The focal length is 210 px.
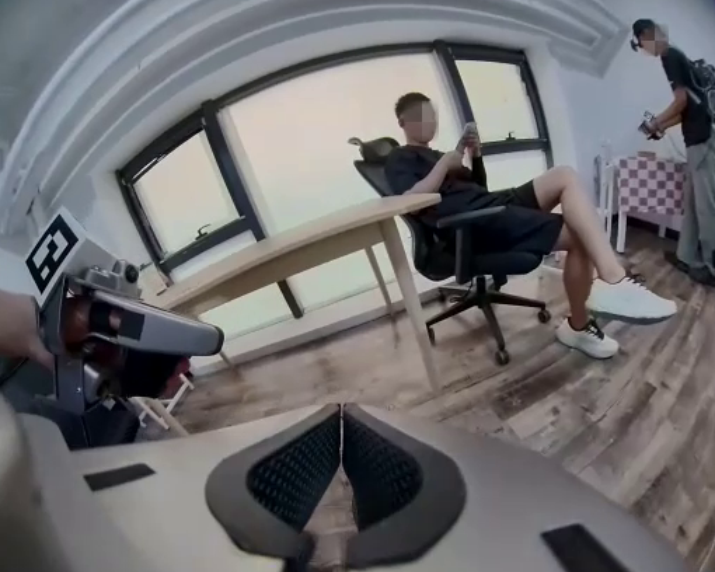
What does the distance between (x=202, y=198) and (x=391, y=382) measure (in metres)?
1.635

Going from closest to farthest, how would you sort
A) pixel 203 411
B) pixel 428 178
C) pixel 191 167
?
1. pixel 428 178
2. pixel 203 411
3. pixel 191 167

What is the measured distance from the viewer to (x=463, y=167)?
87.5 cm

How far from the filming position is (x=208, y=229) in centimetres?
128.6

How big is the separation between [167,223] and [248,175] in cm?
72.5

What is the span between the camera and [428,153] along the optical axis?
0.896 metres

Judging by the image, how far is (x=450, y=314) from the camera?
3.475 ft

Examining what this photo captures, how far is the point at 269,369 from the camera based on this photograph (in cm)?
122.8

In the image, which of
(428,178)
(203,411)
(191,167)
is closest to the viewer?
(428,178)

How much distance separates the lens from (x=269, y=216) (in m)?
1.327

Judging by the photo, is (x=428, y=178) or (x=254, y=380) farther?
(x=254, y=380)

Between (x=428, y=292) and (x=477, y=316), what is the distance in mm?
363

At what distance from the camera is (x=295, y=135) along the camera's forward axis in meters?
1.178

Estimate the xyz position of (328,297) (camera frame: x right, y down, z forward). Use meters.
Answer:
(-0.226, 0.092, 1.653)

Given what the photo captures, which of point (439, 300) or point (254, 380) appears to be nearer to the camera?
point (254, 380)

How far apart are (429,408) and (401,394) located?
137mm

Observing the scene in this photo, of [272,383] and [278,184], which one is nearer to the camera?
[272,383]

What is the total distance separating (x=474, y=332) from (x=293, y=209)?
1.312 metres

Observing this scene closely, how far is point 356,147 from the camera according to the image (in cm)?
126.6

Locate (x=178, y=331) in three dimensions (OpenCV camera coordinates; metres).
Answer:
(-0.124, 0.030, 0.118)

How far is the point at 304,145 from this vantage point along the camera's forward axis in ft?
3.970

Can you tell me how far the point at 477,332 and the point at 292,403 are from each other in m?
1.018

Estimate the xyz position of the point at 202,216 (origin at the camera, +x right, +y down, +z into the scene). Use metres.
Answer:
(-1.068, -0.506, 1.248)
